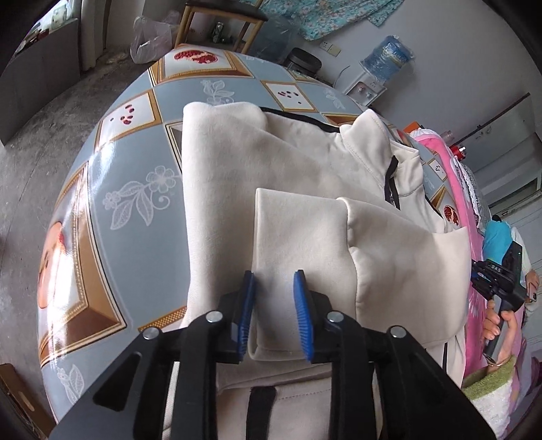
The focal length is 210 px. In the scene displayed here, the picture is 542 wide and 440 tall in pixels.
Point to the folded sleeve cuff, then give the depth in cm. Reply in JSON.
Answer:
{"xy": [298, 244], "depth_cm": 13.0}

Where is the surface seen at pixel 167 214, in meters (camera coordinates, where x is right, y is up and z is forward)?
(-0.068, 0.009, 0.125)

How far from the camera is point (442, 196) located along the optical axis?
372 millimetres

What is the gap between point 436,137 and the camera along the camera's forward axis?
512mm

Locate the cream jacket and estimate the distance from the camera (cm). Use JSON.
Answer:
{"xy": [236, 176], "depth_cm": 13.4}

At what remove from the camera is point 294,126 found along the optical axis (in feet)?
0.66

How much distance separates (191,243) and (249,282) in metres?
0.04

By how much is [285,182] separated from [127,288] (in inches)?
5.28

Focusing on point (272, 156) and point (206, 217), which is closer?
point (206, 217)

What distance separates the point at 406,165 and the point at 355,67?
153.9 centimetres

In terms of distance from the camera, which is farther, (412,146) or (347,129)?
(412,146)

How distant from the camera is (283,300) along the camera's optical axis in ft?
0.38

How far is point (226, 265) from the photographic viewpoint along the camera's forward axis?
0.11m

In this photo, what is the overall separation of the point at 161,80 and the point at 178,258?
20.2 cm

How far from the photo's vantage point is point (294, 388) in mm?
114

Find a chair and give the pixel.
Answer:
[226,8]

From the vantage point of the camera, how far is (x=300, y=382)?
116 mm

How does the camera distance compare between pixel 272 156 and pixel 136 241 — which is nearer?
pixel 136 241

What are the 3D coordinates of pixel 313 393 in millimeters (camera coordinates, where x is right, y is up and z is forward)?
(31, -124, 117)

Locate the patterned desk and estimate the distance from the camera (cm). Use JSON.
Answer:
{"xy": [135, 162], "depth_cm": 12.6}

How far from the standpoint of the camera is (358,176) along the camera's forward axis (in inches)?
8.64

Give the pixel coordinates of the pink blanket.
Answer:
(456, 187)
